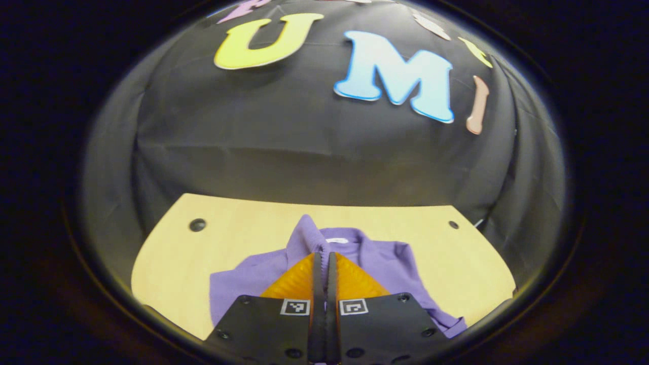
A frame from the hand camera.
Q: Depth to the shirt at x=375, y=258, please. No need to be exact. Don't use digits.
A: three hundred twenty-one millimetres
Q: Depth reading at pixel x=227, y=212? No need to be exact. Don't use digits.
A: four hundred thirty-six millimetres
Q: Which one's nearer, pixel x=364, y=114 or pixel x=208, y=250?
A: pixel x=208, y=250
Q: When you look at this picture and think about how far things are from the camera, which would you say is nearer, pixel x=359, y=110 or the table at x=203, y=253?
A: the table at x=203, y=253
Q: From the camera, how far is pixel x=275, y=245? No need to be exact. Don't use digits.
A: three hundred fifty-eight millimetres
Q: distance the shirt at x=375, y=258 and the table at x=203, y=253
No need to be exact. Don't use digits.
A: four hundred twelve millimetres
